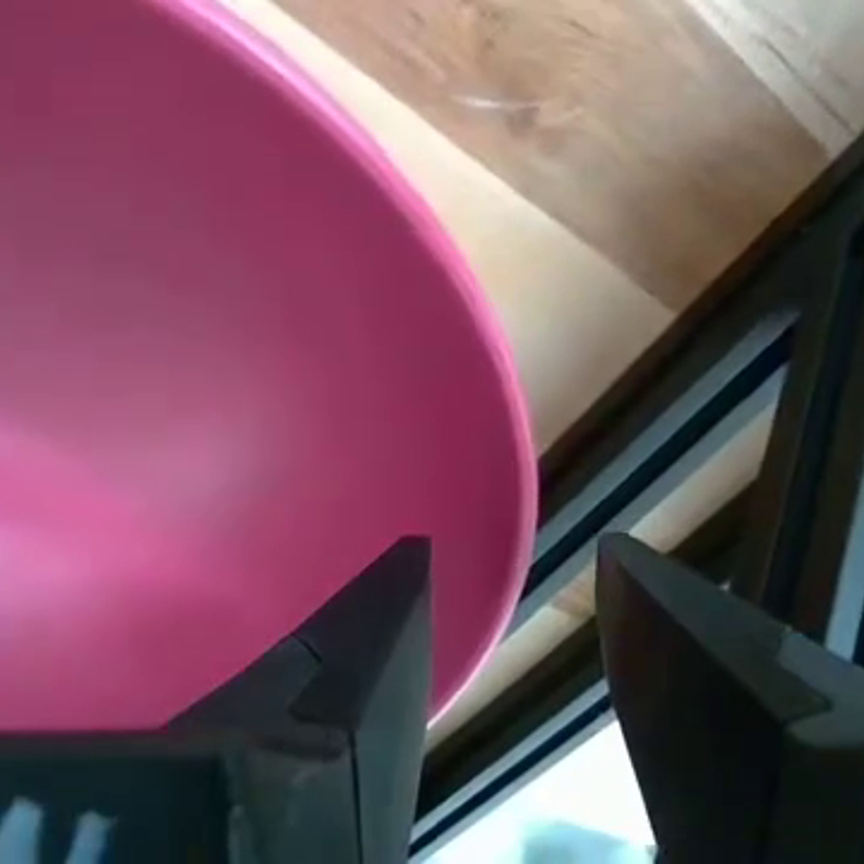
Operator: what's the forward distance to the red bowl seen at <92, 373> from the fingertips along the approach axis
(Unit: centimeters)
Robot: 6.0
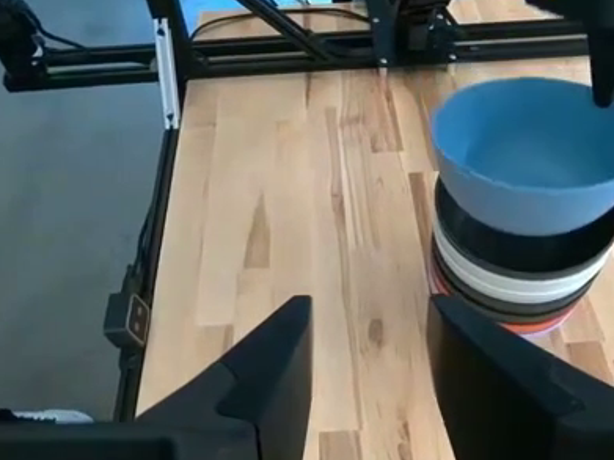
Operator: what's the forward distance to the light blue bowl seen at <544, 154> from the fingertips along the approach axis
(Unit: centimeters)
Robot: 32.8
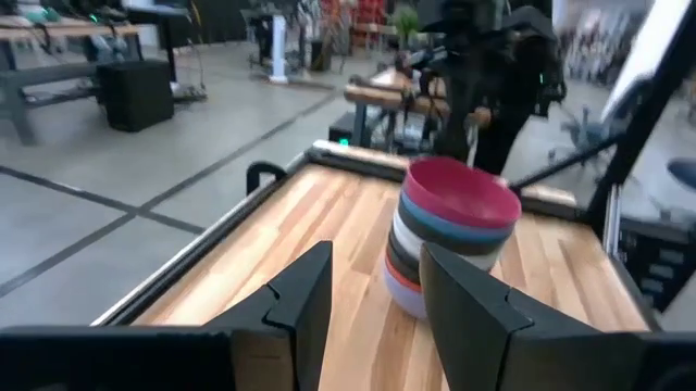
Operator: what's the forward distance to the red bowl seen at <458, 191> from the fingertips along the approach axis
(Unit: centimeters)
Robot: 37.0
